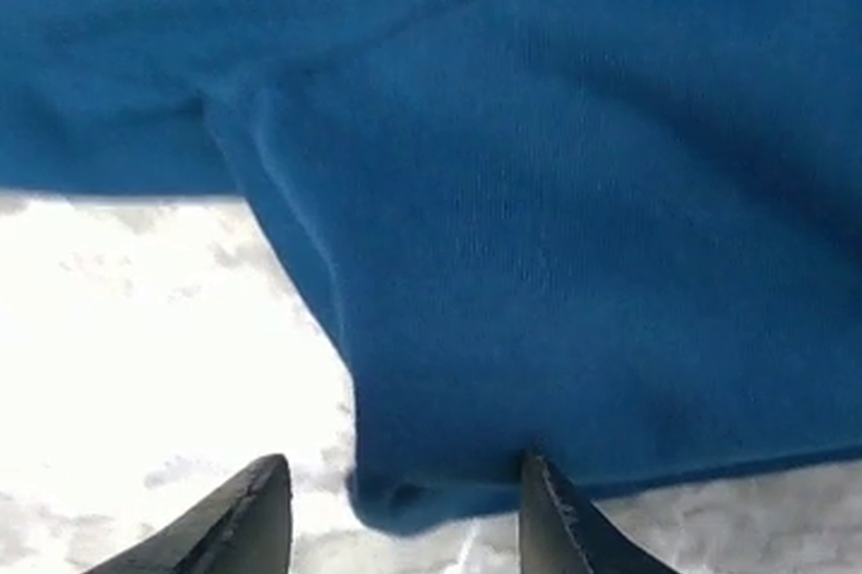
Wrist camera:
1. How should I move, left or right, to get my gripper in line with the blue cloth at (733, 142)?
Right
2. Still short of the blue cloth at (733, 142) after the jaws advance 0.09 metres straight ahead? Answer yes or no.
No
